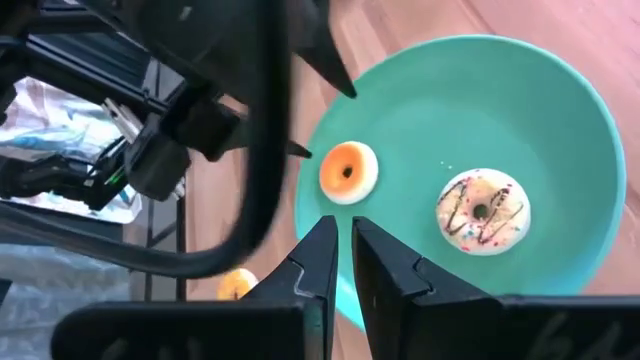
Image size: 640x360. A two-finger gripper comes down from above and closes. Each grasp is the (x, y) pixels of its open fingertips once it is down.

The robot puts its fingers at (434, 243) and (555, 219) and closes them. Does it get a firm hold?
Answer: Yes

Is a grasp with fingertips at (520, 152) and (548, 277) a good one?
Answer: No

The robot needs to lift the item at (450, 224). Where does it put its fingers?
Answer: [[437, 255], [534, 171]]

